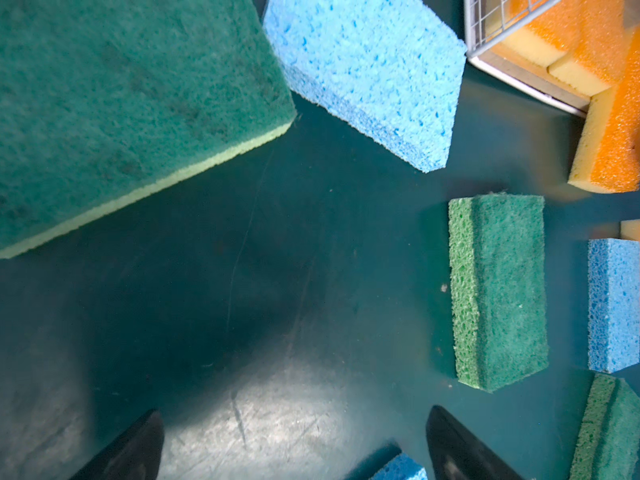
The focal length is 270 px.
With the gripper as reference, the blue sponge at <373, 57> sits to the right.
I need to move sideways to line up with the green sponge at <495, 224>, and the move is 11.9 cm right.
The axial distance from the jaws to the green sponge at <495, 224> is 8.7 cm.
To land the fingertips on the orange sponge at <610, 159>, translate the gripper 25.5 cm right, 5.4 cm up and 16.5 cm forward.
From the hand camera's perspective, the blue sponge at <373, 57> is offset from the gripper centerline by 10.9 cm up.
The approach-axis offset between the TCP and the blue sponge at <373, 57> is 9.5 cm.
